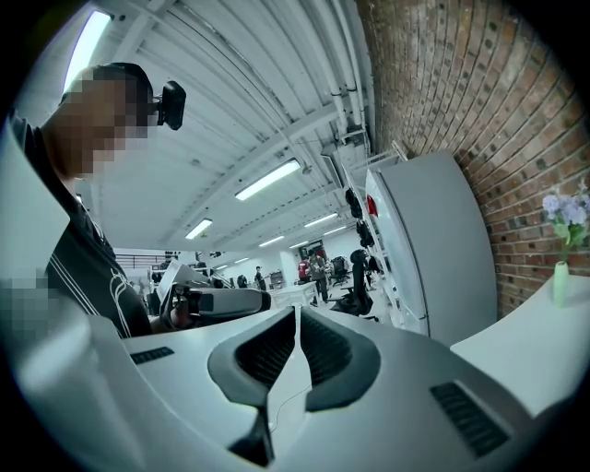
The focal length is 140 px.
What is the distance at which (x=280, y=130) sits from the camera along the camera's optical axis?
1597mm

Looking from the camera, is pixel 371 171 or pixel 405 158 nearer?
pixel 371 171

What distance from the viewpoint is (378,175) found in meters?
0.68

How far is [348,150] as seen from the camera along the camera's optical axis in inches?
76.72

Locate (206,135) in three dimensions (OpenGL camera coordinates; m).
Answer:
(-1.193, 1.385, -1.410)

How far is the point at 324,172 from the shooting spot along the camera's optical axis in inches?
117.60

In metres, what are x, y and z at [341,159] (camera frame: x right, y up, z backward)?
(0.781, 1.366, -2.131)

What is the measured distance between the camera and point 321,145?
2164mm

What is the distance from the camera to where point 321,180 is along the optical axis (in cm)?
323.2

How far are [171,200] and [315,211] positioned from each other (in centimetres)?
352.2

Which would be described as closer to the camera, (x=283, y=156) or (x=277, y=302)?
(x=283, y=156)

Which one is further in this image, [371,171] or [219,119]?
[219,119]

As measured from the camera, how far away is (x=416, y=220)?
58.7 cm

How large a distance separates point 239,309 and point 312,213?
386.9 cm

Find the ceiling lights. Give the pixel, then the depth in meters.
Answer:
[267, 180], 2.161 meters

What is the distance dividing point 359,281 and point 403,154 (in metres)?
1.59

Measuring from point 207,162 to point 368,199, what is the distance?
2.36 metres

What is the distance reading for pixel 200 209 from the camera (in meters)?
2.64
